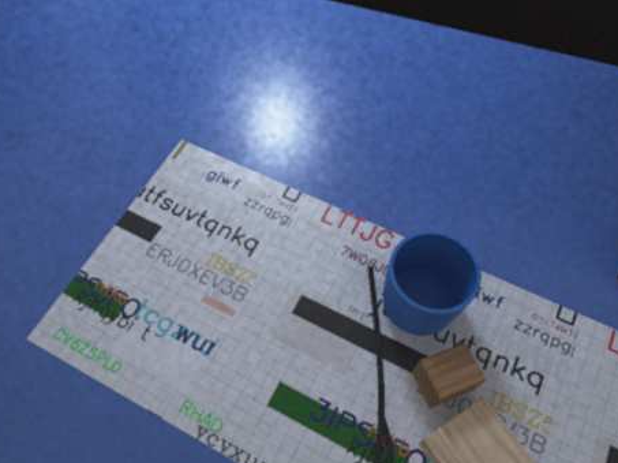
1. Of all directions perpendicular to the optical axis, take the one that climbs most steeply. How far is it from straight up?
about 61°
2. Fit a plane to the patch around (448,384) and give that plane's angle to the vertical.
about 89°
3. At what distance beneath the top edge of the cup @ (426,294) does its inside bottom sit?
about 52 mm
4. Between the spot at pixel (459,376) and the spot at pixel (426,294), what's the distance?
about 76 mm
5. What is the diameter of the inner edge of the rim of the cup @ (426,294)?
about 56 mm
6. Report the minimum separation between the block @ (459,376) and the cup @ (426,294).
about 17 mm
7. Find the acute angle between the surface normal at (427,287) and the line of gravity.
about 0°
